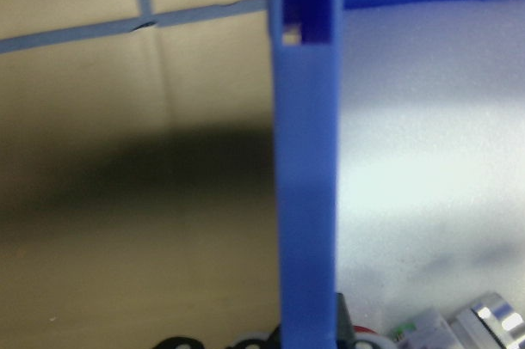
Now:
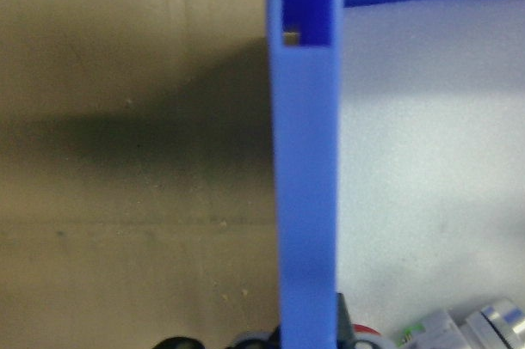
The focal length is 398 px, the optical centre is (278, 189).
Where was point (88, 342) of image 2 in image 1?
out of view
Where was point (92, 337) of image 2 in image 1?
out of view
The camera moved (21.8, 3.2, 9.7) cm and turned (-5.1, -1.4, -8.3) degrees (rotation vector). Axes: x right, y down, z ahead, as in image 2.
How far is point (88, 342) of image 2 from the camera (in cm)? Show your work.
Match in image 1: out of view, so can't triangulate
Estimated depth ~ 27.8 cm
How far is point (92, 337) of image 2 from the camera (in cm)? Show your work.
Match in image 1: out of view, so can't triangulate
Estimated depth ~ 27.7 cm
